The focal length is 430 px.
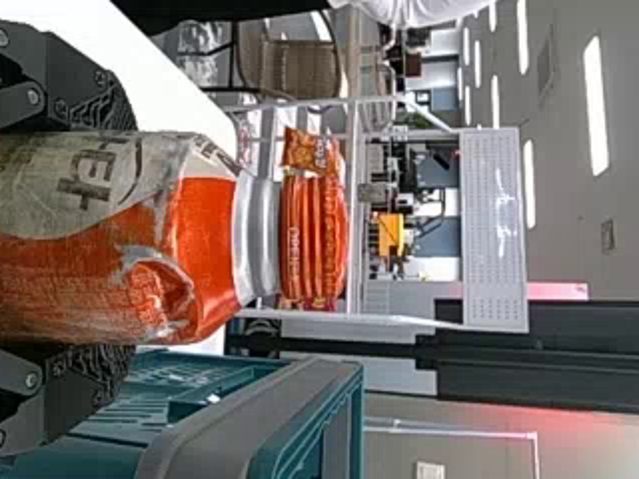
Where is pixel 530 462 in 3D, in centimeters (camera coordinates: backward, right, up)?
(-194.5, 92.6, -98.3)

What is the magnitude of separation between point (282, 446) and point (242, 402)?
6.6 centimetres

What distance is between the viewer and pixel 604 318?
4.590ft

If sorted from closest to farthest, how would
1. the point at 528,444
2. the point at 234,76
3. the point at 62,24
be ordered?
1. the point at 62,24
2. the point at 234,76
3. the point at 528,444

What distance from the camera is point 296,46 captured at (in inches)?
83.94

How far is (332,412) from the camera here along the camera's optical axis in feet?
0.978

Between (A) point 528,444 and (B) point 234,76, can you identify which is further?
(A) point 528,444

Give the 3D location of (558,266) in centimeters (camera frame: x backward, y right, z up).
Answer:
(-474.5, 254.8, -28.8)

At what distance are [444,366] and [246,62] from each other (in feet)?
4.639

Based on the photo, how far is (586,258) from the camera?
4.184 metres

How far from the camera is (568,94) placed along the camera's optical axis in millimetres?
4790

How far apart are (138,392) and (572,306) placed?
1.489 m

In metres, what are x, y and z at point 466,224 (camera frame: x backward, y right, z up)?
(-1.489, 0.494, 0.051)

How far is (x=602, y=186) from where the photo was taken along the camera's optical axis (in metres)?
3.986

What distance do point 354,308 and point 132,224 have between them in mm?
1226

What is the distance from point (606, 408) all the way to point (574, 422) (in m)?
0.660

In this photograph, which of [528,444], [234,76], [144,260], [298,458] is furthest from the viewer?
[528,444]

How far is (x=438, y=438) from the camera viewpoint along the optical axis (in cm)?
205.0

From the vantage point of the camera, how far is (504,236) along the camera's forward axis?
4.772 feet

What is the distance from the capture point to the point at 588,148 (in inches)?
168.18

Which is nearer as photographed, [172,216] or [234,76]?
[172,216]

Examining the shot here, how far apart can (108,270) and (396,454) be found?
7.371ft
